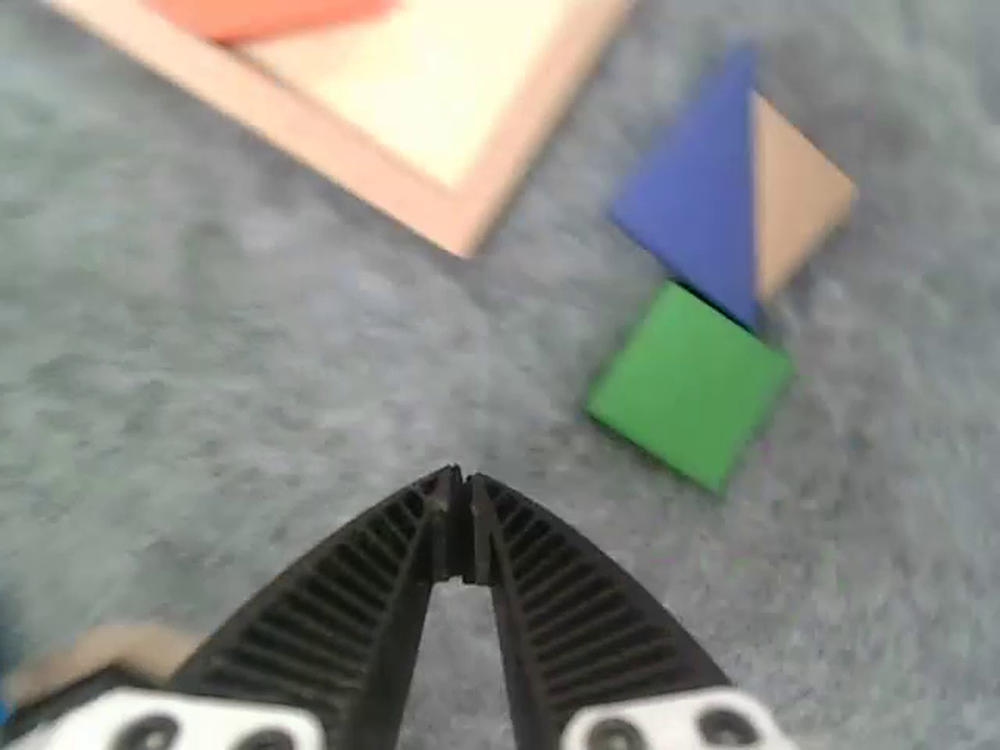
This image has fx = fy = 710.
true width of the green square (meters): 0.038
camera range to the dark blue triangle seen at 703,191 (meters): 0.158
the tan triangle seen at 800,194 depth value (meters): 0.161
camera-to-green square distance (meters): 0.164
